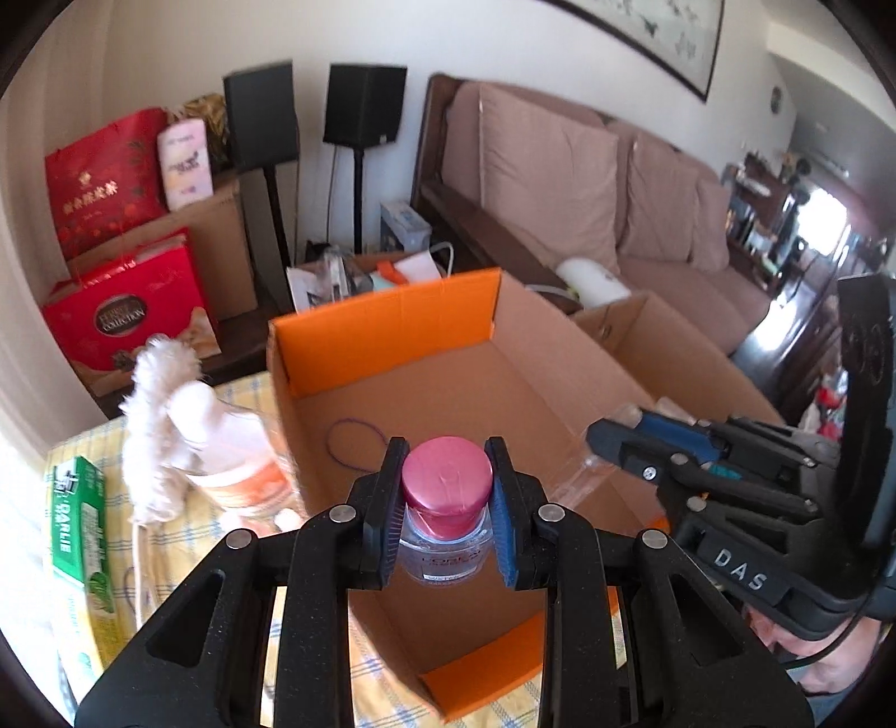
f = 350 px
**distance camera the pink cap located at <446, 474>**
96 millimetres

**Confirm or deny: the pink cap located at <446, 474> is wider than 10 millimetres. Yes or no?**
yes

